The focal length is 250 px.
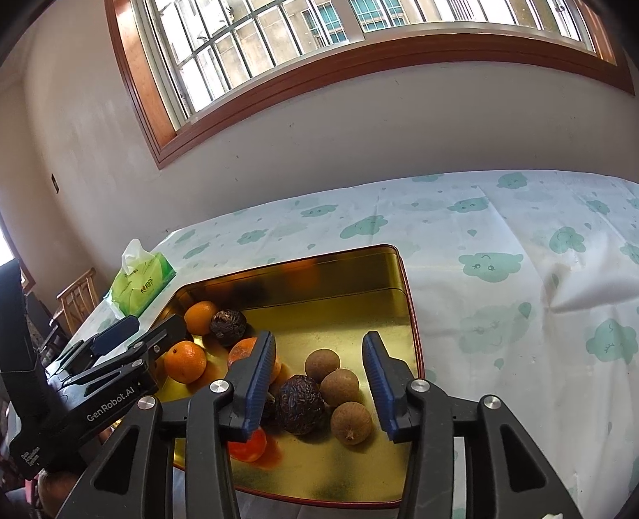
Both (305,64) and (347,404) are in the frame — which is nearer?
(347,404)

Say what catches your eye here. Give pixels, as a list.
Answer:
- red-orange fruit (248,446)

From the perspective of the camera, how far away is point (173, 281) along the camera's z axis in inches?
16.08

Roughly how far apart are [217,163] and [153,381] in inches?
28.34

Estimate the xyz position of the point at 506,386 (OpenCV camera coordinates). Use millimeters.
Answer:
(118, 78, 111)

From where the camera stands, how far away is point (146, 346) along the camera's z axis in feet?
0.42

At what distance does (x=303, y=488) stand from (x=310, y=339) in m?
0.12

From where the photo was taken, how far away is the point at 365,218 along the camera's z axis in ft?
1.16

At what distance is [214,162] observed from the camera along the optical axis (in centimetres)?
68.9

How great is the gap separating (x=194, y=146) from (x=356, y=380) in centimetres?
79.4

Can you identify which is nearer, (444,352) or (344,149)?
(444,352)

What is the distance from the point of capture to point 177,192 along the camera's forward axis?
32.22 inches

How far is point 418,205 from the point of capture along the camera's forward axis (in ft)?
1.11

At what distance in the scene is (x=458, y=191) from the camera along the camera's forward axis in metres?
0.34

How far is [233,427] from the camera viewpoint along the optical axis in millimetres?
60

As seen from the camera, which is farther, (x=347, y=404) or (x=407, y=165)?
(x=407, y=165)

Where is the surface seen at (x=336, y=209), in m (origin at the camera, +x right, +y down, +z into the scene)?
(0.028, -0.084, 0.416)

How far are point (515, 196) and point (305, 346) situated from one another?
0.35 m
